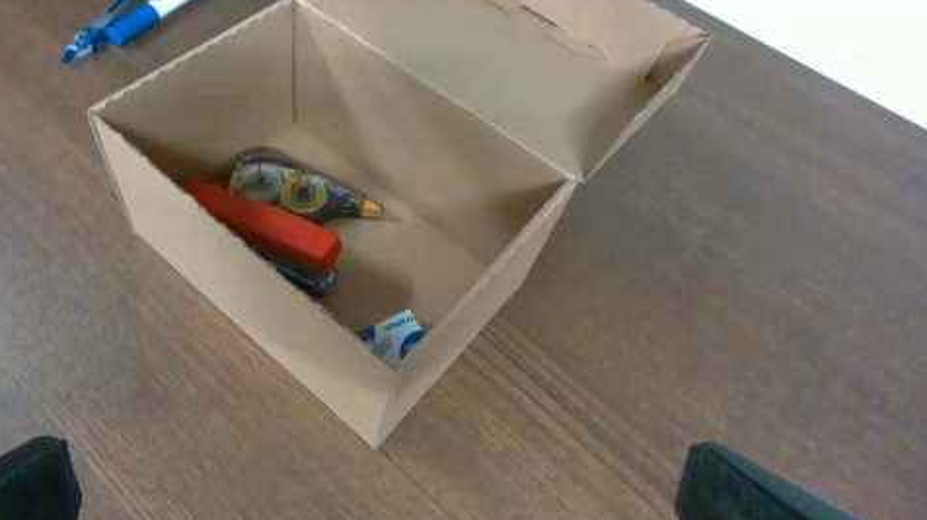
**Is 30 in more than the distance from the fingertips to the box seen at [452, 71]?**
Yes.

